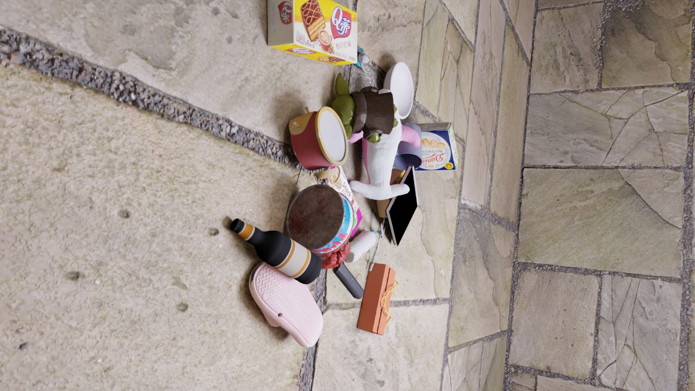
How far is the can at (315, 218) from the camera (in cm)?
96.4
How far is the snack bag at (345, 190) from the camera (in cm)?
115.6
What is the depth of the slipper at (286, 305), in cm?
95.2
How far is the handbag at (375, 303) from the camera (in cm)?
130.9
